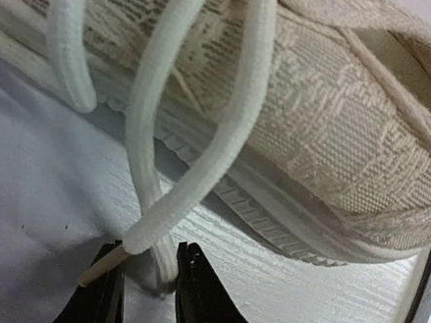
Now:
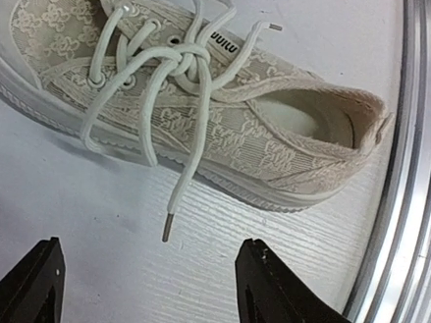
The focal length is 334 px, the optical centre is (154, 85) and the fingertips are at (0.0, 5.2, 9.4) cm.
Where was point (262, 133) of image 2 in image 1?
[378, 99]
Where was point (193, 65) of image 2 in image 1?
out of view
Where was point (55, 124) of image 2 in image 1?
out of view
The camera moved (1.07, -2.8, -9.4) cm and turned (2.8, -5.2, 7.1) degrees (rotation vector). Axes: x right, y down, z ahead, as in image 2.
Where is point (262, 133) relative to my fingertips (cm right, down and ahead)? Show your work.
Match in image 1: (378, 99)
Lens distortion: too large to triangulate
Depth ≈ 14.7 cm
Right of the camera ≈ 5.0 cm
Down from the camera ≈ 2.2 cm
From the fingertips = (right, down, depth) - fingertips = (5.0, 2.2, 14.7) - (0.0, 5.2, 9.4) = (5.0, -3.0, 5.3) cm
Between the fingers? no
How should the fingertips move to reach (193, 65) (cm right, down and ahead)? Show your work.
Match in image 1: out of view, so can't triangulate
Depth ≈ 15.6 cm
Right of the camera = (x - centre x) · depth / focal length = (193 - 154) · 15.6 / 334 = 1.8 cm
Down from the camera = (y - centre y) · depth / focal length = (65 - 85) · 15.6 / 334 = -0.9 cm
From the fingertips = (right, down, depth) - fingertips = (1.8, -0.9, 15.6) - (0.0, 5.2, 9.4) = (1.8, -6.1, 6.2) cm
Between the fingers? no
